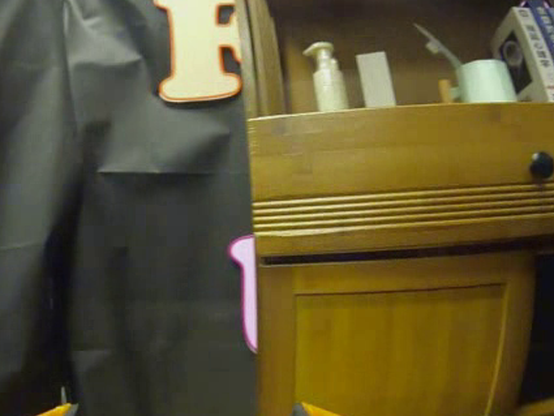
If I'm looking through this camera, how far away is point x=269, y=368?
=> Around 38.0 cm
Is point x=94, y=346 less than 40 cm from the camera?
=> No
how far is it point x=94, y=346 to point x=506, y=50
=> Around 99.4 cm
